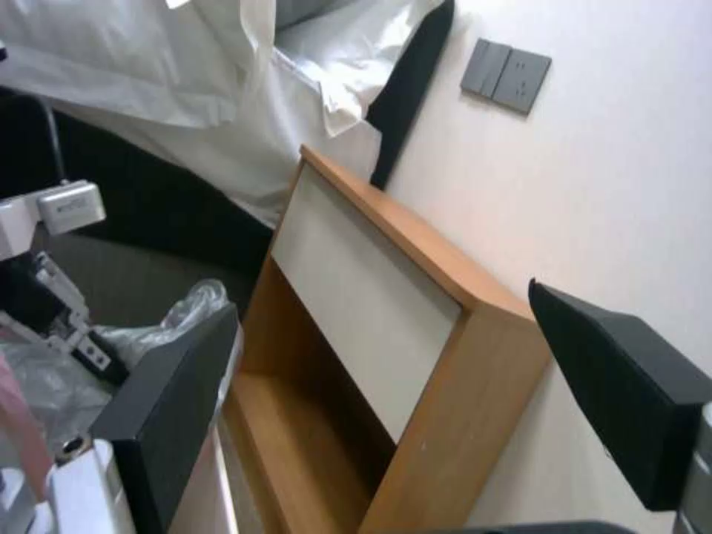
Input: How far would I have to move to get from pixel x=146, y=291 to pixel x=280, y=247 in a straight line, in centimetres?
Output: 25.2 centimetres
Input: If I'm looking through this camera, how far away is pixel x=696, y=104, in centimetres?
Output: 54.6 centimetres
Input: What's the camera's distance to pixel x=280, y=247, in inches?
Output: 27.4 inches
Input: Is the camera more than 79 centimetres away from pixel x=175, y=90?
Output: no
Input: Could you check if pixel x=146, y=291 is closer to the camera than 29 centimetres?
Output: no
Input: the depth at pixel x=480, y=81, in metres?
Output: 0.795 metres
